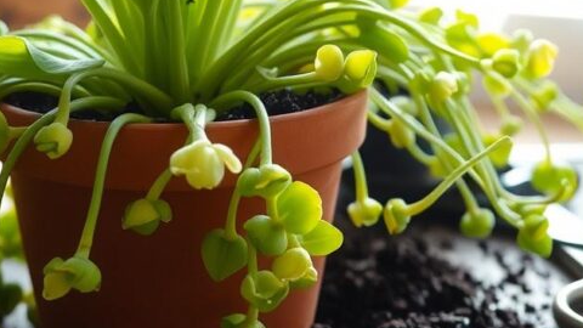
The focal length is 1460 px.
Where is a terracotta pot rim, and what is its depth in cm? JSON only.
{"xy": [210, 125], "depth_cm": 47.2}
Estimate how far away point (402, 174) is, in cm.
67.0
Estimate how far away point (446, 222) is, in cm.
66.2
